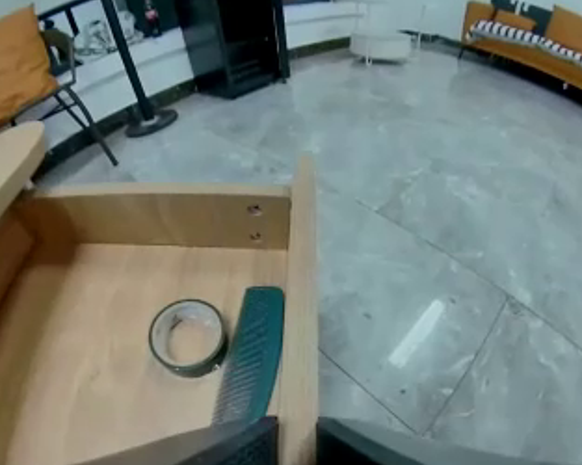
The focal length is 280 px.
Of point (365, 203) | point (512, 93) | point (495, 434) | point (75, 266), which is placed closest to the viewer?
point (75, 266)

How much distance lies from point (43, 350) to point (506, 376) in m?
0.71

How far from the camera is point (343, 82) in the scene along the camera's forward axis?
161.7 centimetres

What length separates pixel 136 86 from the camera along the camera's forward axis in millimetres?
1275

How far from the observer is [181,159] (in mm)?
1096

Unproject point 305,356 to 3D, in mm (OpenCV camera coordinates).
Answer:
(6, 52, 111)

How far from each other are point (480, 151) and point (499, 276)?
65.3 cm

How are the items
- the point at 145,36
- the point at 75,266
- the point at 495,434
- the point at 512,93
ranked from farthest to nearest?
the point at 512,93 → the point at 145,36 → the point at 495,434 → the point at 75,266

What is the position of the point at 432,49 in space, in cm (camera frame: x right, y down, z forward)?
(136.2, -185.8, 245.9)

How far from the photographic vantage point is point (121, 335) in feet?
0.56

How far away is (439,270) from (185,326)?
632mm

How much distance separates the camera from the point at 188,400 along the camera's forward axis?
0.14 meters

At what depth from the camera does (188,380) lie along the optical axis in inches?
5.99

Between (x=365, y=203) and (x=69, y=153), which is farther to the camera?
(x=69, y=153)

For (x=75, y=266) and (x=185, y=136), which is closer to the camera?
(x=75, y=266)

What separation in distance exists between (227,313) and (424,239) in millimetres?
658

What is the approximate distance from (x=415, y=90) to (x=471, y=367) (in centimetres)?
156.5

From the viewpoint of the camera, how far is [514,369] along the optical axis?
0.45 metres

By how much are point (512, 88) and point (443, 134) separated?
1.32 m

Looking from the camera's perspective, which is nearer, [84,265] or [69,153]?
[84,265]

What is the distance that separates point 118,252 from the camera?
8.52 inches

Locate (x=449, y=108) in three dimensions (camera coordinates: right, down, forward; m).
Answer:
(0.803, -0.663, 1.329)

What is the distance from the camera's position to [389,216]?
2.539 feet
